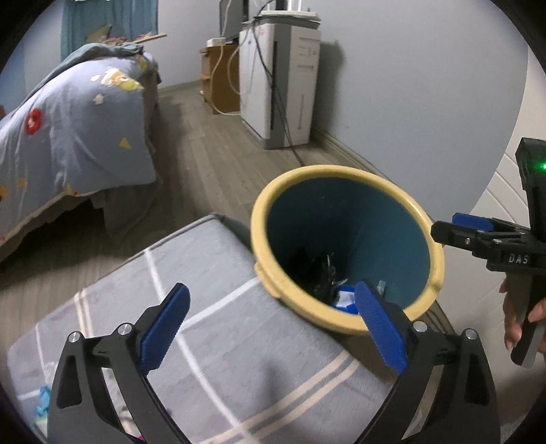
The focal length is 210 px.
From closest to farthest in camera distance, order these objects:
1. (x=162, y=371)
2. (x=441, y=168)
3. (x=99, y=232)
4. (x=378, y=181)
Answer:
1. (x=162, y=371)
2. (x=378, y=181)
3. (x=441, y=168)
4. (x=99, y=232)

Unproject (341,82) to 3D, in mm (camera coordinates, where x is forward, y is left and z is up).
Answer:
(676, -278, 581)

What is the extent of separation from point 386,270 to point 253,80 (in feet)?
2.931

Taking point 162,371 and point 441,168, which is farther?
point 441,168

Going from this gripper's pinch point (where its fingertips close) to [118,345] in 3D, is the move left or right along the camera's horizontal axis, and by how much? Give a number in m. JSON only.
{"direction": "left", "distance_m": 0.056}

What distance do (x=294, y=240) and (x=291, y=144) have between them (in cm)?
65.4

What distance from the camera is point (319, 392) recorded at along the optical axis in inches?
5.58

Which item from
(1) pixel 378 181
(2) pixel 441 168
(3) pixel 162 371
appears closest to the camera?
(3) pixel 162 371

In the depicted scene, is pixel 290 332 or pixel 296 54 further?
pixel 296 54

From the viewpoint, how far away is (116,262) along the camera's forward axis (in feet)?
1.546

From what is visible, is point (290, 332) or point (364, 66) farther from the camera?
point (364, 66)

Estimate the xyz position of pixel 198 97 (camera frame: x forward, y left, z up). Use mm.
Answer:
(1711, 745, 1277)

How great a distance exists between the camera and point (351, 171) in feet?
1.046

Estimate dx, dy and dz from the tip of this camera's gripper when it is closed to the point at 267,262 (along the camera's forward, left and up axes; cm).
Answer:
(6.8, 0.6, -0.1)

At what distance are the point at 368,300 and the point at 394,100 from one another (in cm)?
69.9

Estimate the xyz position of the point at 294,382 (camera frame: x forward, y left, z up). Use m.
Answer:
(0.149, -0.019, -0.141)

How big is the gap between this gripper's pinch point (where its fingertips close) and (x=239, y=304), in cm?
9.0

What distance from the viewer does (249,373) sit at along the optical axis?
155mm

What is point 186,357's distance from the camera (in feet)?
0.527

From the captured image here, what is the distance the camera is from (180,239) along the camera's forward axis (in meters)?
0.252

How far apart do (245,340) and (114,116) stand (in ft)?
1.674

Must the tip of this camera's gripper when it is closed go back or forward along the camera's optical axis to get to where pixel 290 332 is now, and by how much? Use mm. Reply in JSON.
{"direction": "forward", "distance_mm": 51}

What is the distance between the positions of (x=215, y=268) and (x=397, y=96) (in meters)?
0.704

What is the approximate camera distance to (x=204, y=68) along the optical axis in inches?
46.13

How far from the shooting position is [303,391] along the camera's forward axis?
0.143m

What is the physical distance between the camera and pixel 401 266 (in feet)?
0.966

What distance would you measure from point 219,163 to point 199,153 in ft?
0.471
